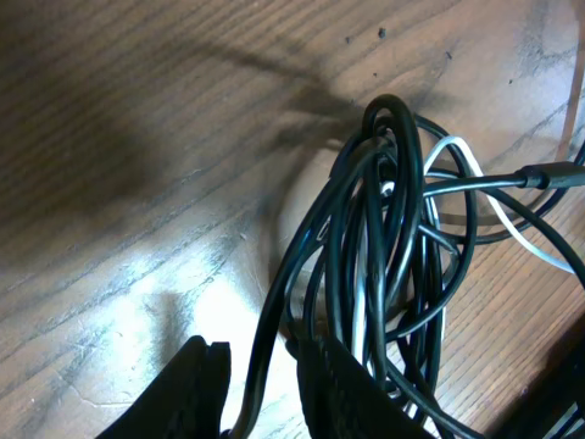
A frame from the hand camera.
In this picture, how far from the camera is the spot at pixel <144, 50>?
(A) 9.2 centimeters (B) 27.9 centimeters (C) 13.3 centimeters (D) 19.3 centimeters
(C)
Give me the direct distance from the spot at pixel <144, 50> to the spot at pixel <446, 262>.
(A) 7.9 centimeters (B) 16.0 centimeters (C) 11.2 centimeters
(B)
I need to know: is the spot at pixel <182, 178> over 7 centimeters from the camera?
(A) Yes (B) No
(A)
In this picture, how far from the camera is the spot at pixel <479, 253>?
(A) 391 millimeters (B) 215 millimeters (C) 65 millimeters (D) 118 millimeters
(B)
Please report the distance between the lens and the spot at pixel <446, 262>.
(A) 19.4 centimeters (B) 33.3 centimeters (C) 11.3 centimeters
(A)
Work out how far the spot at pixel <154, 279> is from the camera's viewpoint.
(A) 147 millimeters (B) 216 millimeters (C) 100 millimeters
(A)
